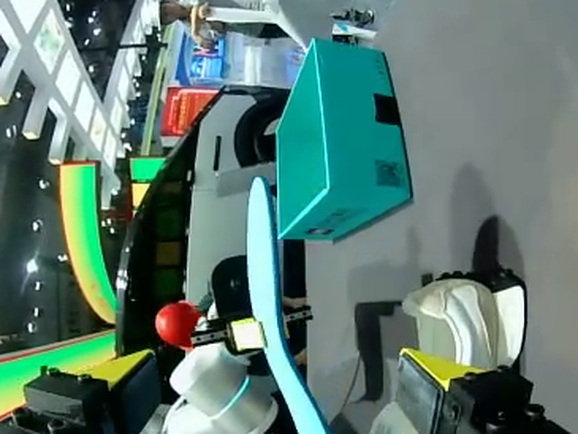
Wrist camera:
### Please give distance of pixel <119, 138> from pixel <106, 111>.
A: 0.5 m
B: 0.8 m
B

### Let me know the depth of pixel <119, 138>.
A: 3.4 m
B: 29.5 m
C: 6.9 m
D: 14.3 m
C

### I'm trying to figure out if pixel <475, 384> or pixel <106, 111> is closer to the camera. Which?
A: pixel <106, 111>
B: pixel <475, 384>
B

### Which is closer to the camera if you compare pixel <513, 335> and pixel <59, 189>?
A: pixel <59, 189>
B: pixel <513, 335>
B

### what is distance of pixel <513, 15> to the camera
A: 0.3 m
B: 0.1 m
A

